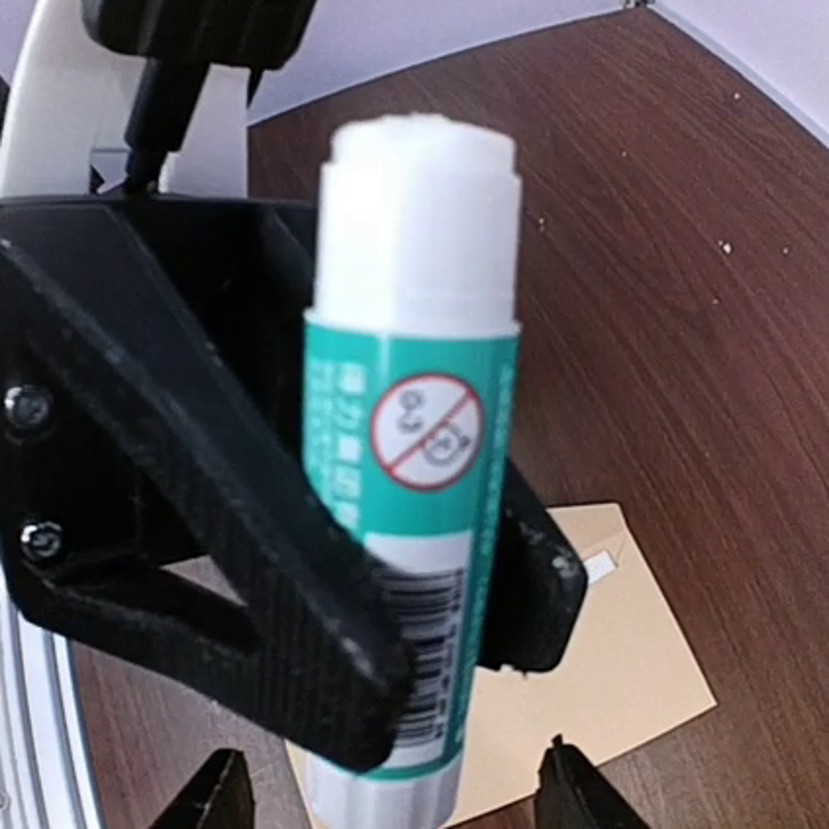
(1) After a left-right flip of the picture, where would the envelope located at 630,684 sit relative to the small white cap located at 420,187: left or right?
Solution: left
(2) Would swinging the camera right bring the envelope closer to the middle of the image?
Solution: yes
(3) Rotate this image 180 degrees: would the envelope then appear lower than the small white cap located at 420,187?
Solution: no
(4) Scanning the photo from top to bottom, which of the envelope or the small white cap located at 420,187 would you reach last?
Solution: the envelope
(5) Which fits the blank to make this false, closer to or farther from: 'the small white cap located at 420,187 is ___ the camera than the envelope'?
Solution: farther from
